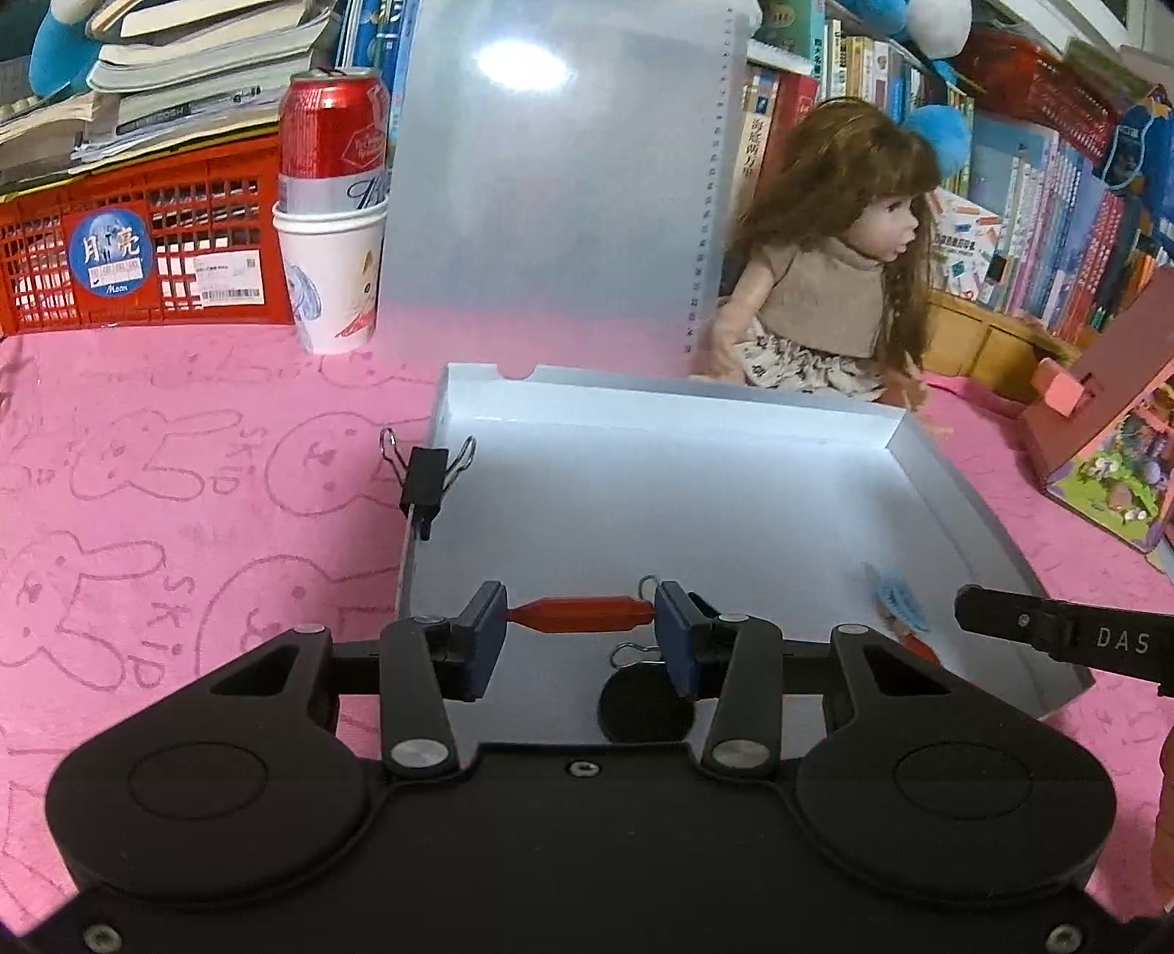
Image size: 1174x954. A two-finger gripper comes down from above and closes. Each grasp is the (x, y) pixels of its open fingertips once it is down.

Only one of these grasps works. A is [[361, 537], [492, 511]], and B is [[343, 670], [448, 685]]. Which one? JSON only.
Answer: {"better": "A", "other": "off_balance"}

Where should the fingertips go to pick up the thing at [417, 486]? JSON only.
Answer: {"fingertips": [[376, 558], [465, 569]]}

